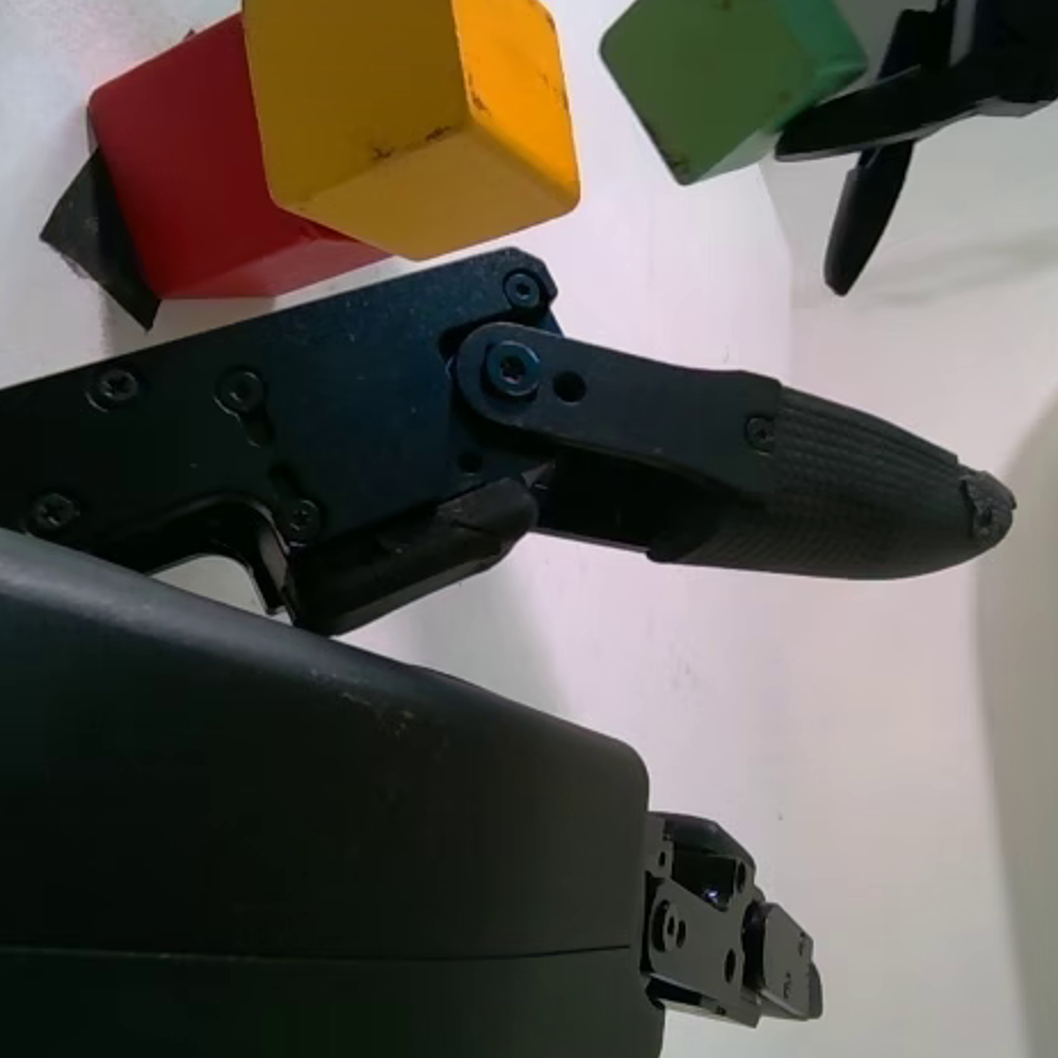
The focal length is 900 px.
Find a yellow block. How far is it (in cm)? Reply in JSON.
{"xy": [410, 94], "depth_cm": 16.1}
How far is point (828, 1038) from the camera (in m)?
0.602
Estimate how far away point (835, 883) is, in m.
0.643
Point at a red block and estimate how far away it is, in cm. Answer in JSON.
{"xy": [177, 133], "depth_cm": 18.9}
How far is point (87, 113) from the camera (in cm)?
19.6
